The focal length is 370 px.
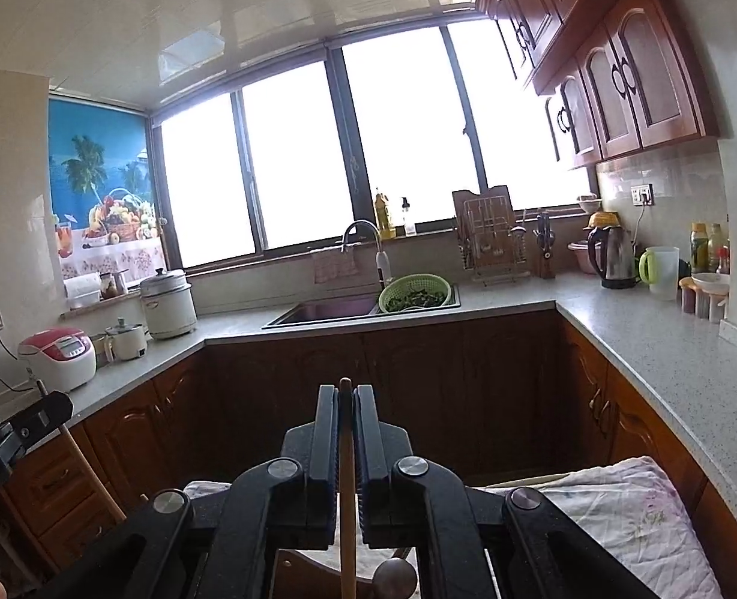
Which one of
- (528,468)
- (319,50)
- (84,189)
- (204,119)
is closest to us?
(528,468)

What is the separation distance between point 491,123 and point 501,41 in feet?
1.565

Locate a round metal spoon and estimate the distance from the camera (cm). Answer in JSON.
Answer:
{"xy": [394, 578], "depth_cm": 19.7}

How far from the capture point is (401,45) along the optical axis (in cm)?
176.7

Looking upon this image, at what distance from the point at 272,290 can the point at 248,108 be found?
46.42 inches

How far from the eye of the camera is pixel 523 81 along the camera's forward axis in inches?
55.44

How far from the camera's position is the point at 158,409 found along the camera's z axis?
1.178 metres

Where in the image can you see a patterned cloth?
(634, 518)

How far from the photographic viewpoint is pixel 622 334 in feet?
2.528

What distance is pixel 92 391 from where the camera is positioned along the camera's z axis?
3.180 ft

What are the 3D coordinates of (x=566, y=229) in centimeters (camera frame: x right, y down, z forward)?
(96.1, -33.4, 158.6)

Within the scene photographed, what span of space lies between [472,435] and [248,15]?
2150 mm

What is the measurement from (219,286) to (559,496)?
2080 mm

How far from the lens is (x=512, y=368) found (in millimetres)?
1255

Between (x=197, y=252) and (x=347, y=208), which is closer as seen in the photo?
(x=347, y=208)

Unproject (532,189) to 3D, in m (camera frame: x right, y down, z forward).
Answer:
(0.893, -0.588, 1.797)

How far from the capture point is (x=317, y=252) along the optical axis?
1.906 m

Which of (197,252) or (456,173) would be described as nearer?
(456,173)

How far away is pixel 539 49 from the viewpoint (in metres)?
1.064
